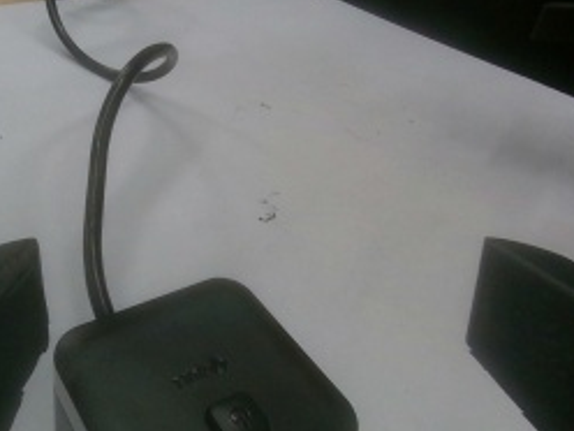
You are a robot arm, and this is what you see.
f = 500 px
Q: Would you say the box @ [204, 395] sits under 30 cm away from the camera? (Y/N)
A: Y.
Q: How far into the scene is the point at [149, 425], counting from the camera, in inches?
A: 4 in.
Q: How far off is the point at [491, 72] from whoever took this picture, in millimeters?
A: 569 mm.
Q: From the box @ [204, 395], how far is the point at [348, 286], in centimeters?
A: 14 cm.
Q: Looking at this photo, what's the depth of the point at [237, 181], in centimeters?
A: 29 cm.
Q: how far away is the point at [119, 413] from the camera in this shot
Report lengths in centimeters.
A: 10 cm.
